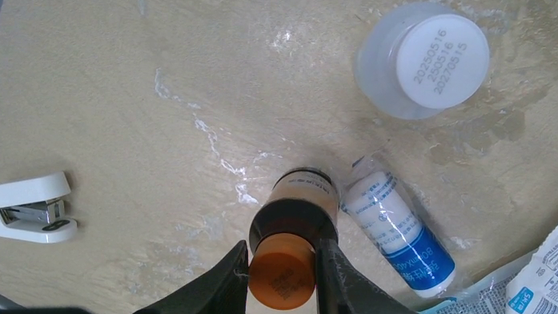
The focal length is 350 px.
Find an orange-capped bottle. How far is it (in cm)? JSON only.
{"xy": [294, 221], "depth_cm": 15.3}
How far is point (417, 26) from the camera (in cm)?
10.4
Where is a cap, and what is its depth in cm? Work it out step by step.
Location: (282, 263)
Endpoints: (282, 233), (282, 309)
Apparent span = 309 - 233 = 76 px
True span ≈ 3.0 cm
Distance = focal length * true span / apparent span = 350 * 3.0 / 76 = 13.8 cm
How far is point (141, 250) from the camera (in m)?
0.26
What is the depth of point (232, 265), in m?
0.11
